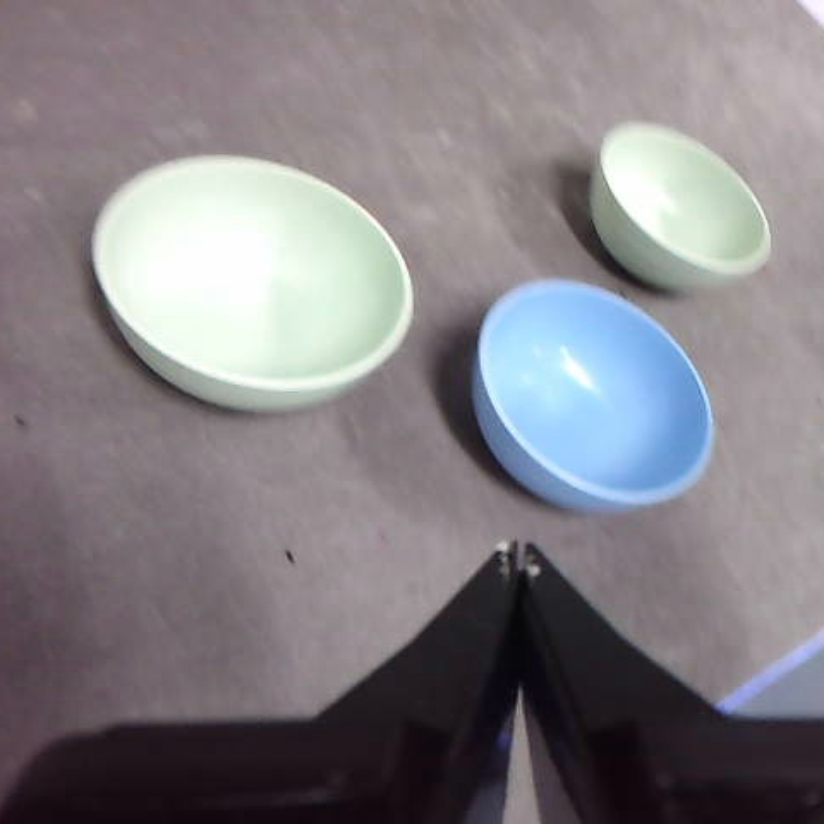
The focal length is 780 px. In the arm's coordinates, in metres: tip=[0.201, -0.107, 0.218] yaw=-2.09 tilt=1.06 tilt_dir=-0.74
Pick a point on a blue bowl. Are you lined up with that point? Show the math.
Blue bowl: pixel (591, 399)
Where the gripper would land if lowered vertically: (300, 819)
Error right in the image ≈ 0.129 m
Error up in the image ≈ 0.230 m
Image right, in the arm's axes = (cos(yaw), sin(yaw)) = (cos(-2.09), sin(-2.09)) = (-0.496, -0.868)
Image up, in the arm's axes = (-sin(yaw), cos(yaw)) = (0.868, -0.496)
Move = error right × image right + error up × image up = 0.129 × (-0.496, -0.868) + 0.230 × (0.868, -0.496) = (0.136, -0.226) m
Goal = tip + move = (0.201, -0.107) + (0.136, -0.226) = (0.337, -0.333) m
Length of the move = √(0.136² + (-0.226)²) = 0.264 m
Lined up (within 0.02 m)? 0.264 ≥ 0.02, so no
